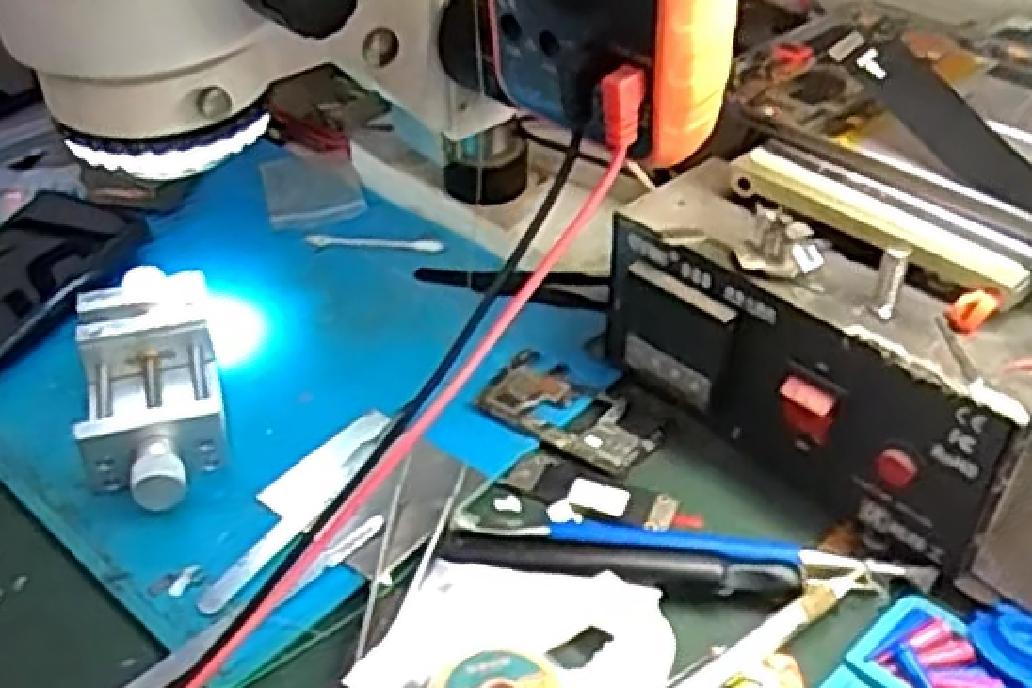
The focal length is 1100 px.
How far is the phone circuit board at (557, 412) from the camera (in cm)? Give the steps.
Edges: (496, 374), (647, 455)
True span ≈ 7.2 cm
Span in the image = √((647 − 496)² + (455 − 374)²) = 171 px
Depth = focal length × true span ÷ span in the image = 1100 × 7.2 ÷ 171 = 46.3 cm
